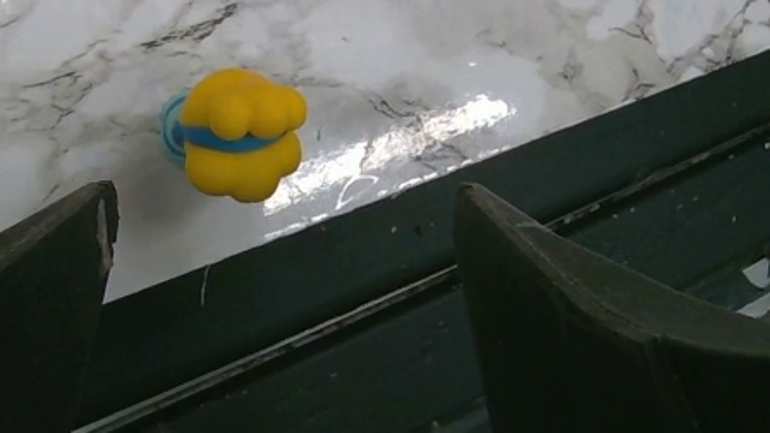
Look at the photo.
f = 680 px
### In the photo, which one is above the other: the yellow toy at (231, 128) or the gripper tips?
In the photo, the yellow toy at (231, 128) is above the gripper tips.

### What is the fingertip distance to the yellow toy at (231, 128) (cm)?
I'd put it at 2.0 centimetres.

